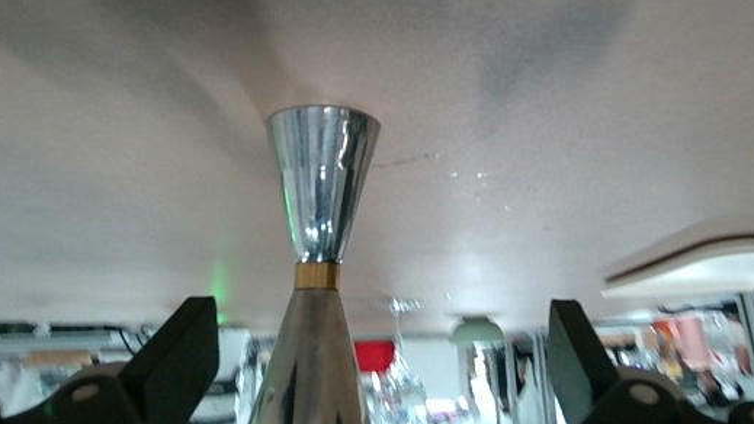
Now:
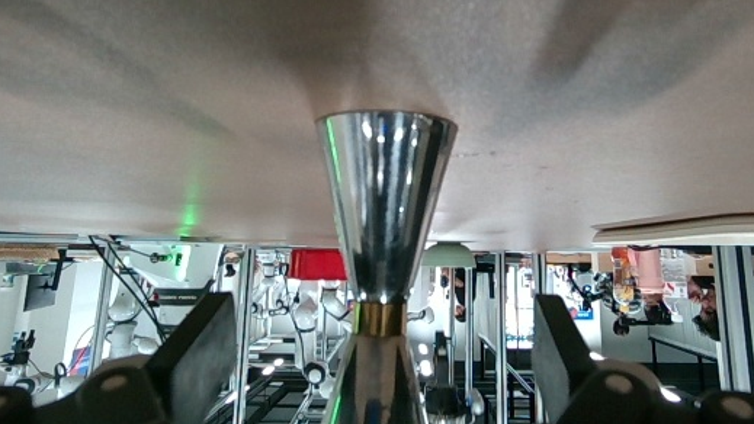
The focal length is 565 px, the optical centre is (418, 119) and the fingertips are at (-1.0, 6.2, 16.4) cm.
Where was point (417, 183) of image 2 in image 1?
[349, 167]
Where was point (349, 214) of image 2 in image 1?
[293, 195]
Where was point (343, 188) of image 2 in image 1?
[287, 180]
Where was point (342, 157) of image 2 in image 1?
[283, 151]
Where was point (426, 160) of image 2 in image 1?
[357, 148]
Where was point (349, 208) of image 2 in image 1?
[291, 193]
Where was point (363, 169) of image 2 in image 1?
[298, 155]
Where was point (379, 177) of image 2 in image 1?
[316, 162]
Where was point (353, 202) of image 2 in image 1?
[293, 185]
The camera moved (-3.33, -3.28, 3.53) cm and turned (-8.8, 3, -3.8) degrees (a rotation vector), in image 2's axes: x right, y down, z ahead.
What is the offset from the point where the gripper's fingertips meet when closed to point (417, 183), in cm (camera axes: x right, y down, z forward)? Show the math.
Same point in image 1: (349, 167)
Lens distortion: small
Without the rotation = (349, 167) rotated by (8.8, -3, 3.8) degrees = (319, 74)
Parallax in y = 74 − 183 = -109 px
Pixels from centre = 74 − 119 = -45 px
Depth = (focal length × move down − pixels from centre × move ahead) / parallax = (565 × (-3.28) − (-45) × 3.53) / (-109) = (-1853.2 − (-158.85)) / (-109) = -1694.35 / (-109) = 15.5 cm
Right of the camera = (x − centre x) × depth / focal length = (417 − 418) × 15.5 / 565 = 0.0 cm
Down from the camera = (y − centre y) × depth / focal length = (183 − 119) × 15.5 / 565 = 1.8 cm
Offset = (right, down, depth) − fingertips = (0.0, 1.8, 15.5) − (-1.0, 6.2, 16.4) = (1.0, -4.4, -0.9) cm
Is that point where the fingertips would close? no
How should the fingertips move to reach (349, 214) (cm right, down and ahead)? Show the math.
Same point in image 1: (293, 195)
Lens distortion: small
Without the rotation = (293, 195) rotated by (8.8, -3, 3.8) degrees = (261, 99)
Parallax in y = 99 − 214 = -115 px
Pixels from centre = 99 − 119 = -20 px
Depth = (focal length × move down − pixels from centre × move ahead) / parallax = (565 × (-3.28) − (-20) × 3.53) / (-115) = (-1853.2 − (-70.6)) / (-115) = -1782.6 / (-115) = 15.5 cm
Right of the camera = (x − centre x) × depth / focal length = (349 − 418) × 15.5 / 565 = -1.9 cm
Down from the camera = (y − centre y) × depth / focal length = (214 − 119) × 15.5 / 565 = 2.6 cm
Offset = (right, down, depth) − fingertips = (-1.9, 2.6, 15.5) − (-1.0, 6.2, 16.4) = (-0.9, -3.6, -0.9) cm
Is that point where the fingertips would close? no
